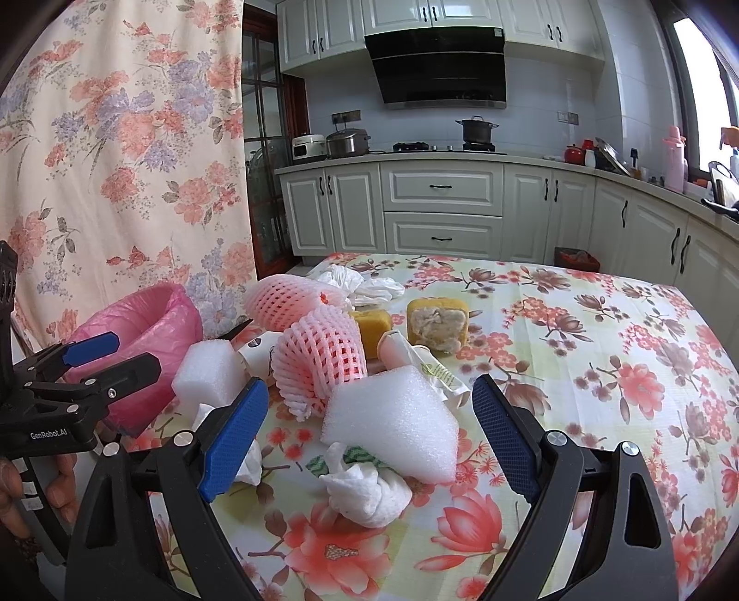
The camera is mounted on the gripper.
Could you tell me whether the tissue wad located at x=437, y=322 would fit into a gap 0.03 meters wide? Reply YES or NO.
NO

